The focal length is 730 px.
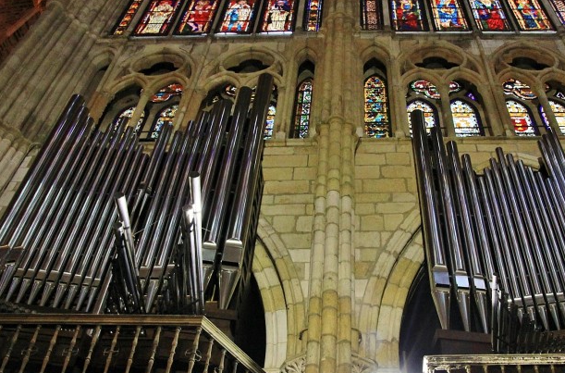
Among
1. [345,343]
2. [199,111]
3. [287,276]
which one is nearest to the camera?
[345,343]

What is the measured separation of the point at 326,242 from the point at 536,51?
6.95 m

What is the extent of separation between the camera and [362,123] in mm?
11069

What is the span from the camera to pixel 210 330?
5876 mm

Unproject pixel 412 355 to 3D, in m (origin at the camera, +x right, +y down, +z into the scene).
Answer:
(1.76, 2.29, 9.68)

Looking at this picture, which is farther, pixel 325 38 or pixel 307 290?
pixel 325 38

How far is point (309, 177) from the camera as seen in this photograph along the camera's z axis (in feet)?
32.8

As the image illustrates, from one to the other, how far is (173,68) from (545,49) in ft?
22.3

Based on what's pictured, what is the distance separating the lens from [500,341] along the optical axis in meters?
6.95

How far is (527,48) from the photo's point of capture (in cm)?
1301

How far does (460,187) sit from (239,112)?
3144 millimetres

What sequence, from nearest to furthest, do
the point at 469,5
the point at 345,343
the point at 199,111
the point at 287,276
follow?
the point at 345,343, the point at 287,276, the point at 199,111, the point at 469,5

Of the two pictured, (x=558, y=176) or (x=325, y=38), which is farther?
(x=325, y=38)

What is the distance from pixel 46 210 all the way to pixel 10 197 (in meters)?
2.33

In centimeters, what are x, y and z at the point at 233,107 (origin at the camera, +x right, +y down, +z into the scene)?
(-76, -123, 1147)

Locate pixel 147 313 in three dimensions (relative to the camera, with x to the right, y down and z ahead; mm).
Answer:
(-1205, 1137, 6603)

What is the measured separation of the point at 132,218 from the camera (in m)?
7.92

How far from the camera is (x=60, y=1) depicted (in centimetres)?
1356

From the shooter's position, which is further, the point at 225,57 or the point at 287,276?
the point at 225,57

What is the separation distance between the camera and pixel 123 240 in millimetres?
6353

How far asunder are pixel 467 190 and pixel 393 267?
4.23 ft

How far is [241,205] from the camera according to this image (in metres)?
7.89

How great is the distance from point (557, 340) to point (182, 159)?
474 centimetres
